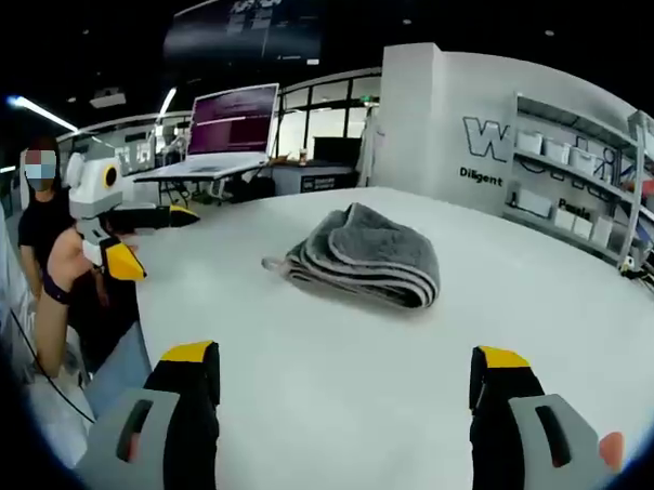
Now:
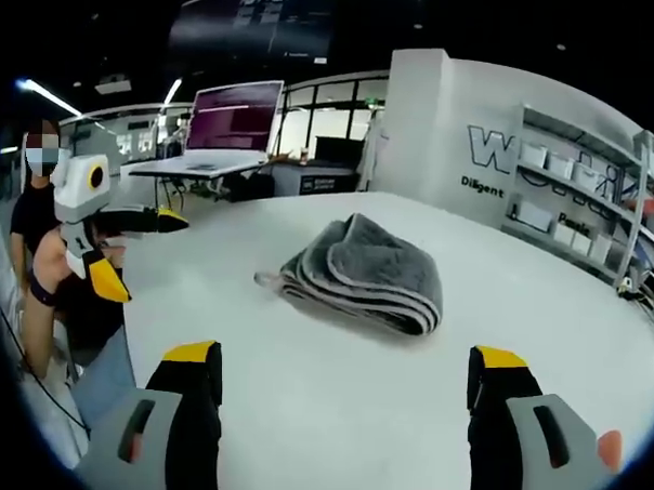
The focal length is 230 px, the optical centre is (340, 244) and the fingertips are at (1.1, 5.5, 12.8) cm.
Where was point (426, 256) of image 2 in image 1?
[422, 239]
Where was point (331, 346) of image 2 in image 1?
[336, 321]
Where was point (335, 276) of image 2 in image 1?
[336, 256]
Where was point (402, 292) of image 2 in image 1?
[399, 267]
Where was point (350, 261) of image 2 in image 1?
[350, 243]
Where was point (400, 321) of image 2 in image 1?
[399, 296]
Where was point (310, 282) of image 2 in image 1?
[314, 264]
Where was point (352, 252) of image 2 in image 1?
[351, 235]
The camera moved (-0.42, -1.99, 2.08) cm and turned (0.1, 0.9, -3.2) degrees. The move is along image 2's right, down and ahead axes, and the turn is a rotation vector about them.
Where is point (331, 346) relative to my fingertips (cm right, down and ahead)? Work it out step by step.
Same point in image 1: (336, 321)
Lens distortion: too large to triangulate
Depth ≈ 21.1 cm
Right of the camera ≈ -0.9 cm
Down from the camera ≈ 10.1 cm
From the fingertips = (right, down, depth) − fingertips = (-0.9, 10.1, 21.1) − (1.1, 5.5, 12.8) = (-2.0, 4.6, 8.3) cm
If I closed now, would that point be between the fingertips? no
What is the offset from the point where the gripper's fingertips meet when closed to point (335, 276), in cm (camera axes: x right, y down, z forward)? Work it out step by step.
Same point in image 1: (336, 256)
Lens distortion: small
Without the rotation = (336, 256) rotated by (-0.1, -0.9, 3.2) degrees = (332, 256)
Shift in y = 256 − 276 = -20 px
Pixels from centre = 256 − 244 = 12 px
Depth = (focal length × move down − pixels from centre × move ahead) ÷ shift = (230 × (-1.99) − 12 × 2.08) ÷ (-20) = (-457.7 − 24.96) ÷ (-20) = -482.66 ÷ (-20) = 24.1 cm
Right of the camera = (x − centre x) × depth ÷ focal length = (335 − 340) × 24.1 ÷ 230 = -0.5 cm
Down from the camera = (y − centre y) × depth ÷ focal length = (276 − 244) × 24.1 ÷ 230 = 3.4 cm
From the fingertips = (right, down, depth) − fingertips = (-0.5, 3.4, 24.1) − (1.1, 5.5, 12.8) = (-1.6, -2.1, 11.3) cm
If I closed now, would that point be between the fingertips? no
